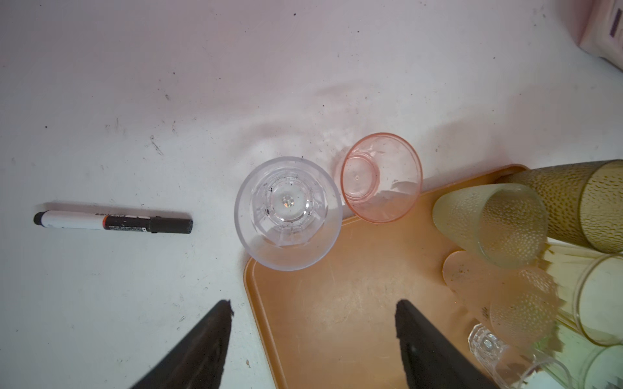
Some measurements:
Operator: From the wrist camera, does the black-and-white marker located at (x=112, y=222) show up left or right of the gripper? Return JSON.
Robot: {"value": "left"}
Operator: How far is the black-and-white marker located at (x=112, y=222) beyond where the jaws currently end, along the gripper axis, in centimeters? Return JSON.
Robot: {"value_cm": 12.7}
